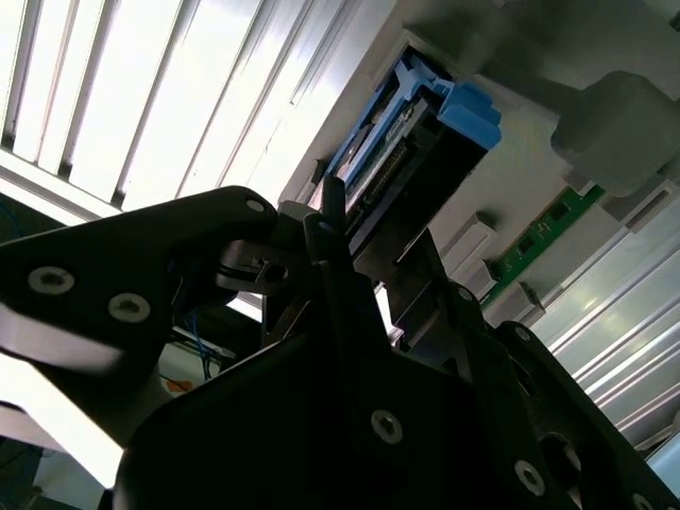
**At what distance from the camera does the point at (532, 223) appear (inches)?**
11.1

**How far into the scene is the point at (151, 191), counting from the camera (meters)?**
0.300

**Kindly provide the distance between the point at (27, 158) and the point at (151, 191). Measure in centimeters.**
8.8

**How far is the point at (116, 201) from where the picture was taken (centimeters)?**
30.8

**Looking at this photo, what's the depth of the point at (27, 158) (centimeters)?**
29.2

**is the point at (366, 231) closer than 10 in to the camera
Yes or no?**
Yes.

